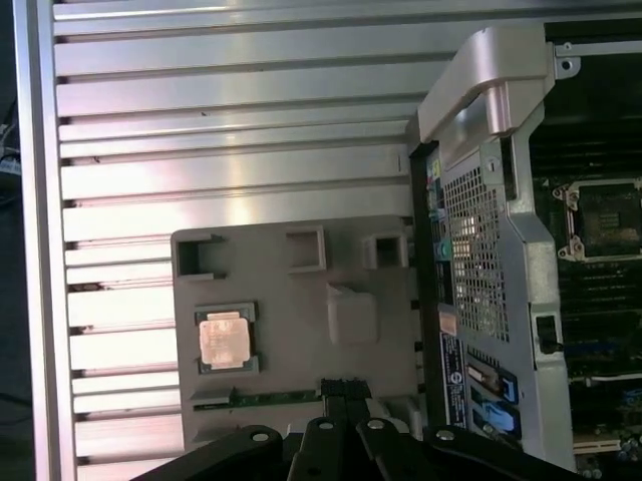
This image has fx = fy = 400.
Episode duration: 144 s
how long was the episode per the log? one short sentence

The episode lasted 144 s.

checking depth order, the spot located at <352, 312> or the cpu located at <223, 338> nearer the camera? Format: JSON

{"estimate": "spot located at <352, 312>"}

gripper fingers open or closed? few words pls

Closed, fingertips together

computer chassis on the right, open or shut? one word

Open

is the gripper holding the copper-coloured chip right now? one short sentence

No, the chip is sitting in the grey tray, clear of the gripper.

